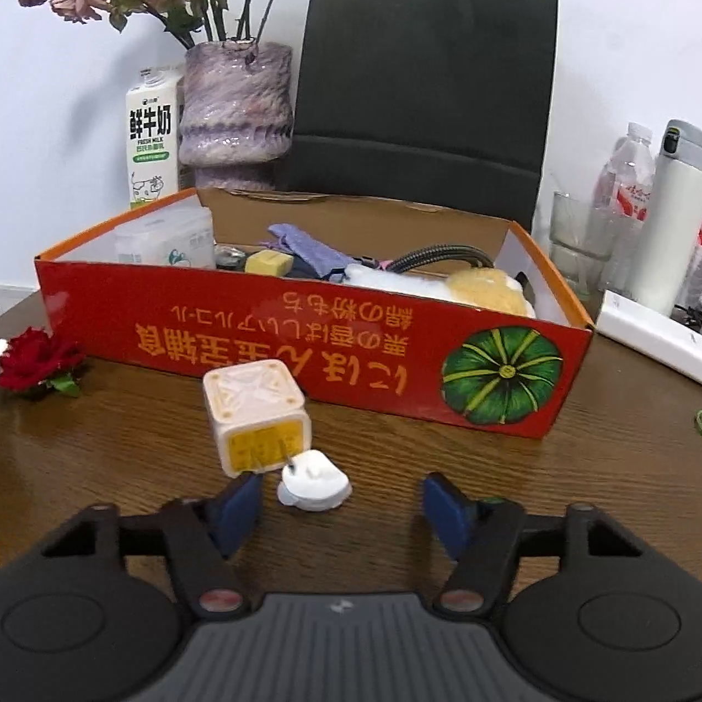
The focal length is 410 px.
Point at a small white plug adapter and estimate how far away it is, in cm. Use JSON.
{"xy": [313, 485], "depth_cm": 16.1}
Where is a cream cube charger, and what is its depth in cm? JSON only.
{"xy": [254, 410], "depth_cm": 16.5}
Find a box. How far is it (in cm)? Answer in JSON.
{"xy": [287, 338], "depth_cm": 19.9}
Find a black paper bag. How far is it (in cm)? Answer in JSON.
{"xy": [425, 85], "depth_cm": 31.8}
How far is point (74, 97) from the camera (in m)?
0.46
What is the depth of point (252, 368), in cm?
18.8
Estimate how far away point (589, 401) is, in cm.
24.4
